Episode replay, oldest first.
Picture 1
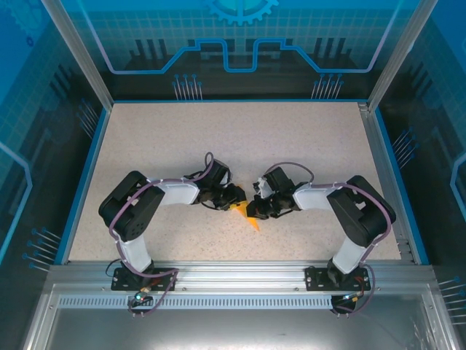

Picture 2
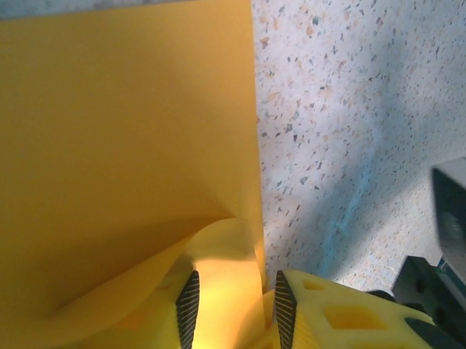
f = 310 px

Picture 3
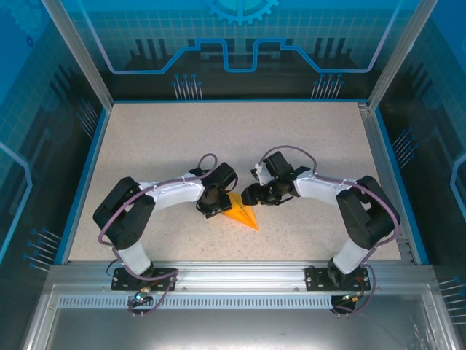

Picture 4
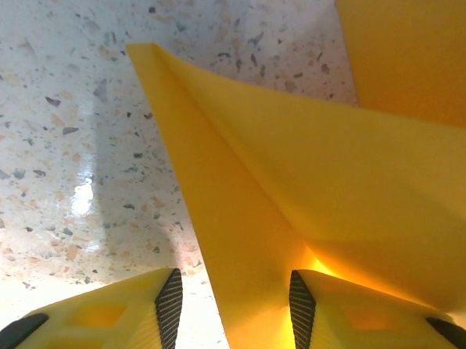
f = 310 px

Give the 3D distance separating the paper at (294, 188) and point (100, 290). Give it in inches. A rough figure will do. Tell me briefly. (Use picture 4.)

~2 inches

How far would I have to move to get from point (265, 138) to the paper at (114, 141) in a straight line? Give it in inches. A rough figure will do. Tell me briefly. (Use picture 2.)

Somewhere around 2 inches.

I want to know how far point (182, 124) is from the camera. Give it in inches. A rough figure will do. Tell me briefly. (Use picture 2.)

About 3 inches from the camera.

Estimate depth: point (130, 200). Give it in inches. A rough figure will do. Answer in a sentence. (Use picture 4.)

It's about 3 inches away.

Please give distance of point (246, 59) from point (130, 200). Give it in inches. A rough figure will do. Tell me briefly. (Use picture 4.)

Looks like 2 inches.

